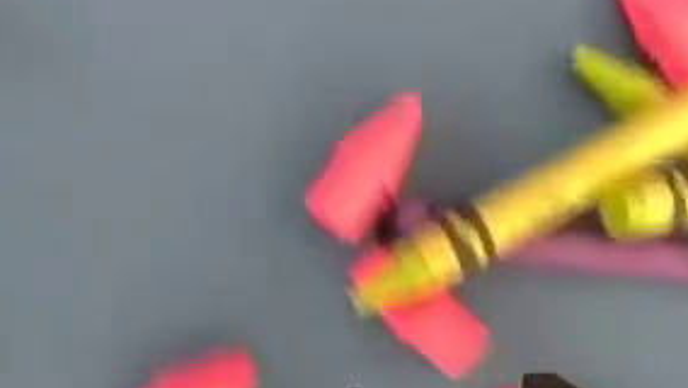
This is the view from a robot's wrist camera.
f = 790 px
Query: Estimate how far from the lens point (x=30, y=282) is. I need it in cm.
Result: 13.1 centimeters
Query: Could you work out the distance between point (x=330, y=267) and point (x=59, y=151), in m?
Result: 0.049 meters
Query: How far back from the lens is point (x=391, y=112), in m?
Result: 0.130 meters
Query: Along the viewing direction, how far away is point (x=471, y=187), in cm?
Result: 13.9 centimeters
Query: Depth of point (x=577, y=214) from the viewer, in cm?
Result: 13.7 centimeters
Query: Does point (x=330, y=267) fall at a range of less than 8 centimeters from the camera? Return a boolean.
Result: false
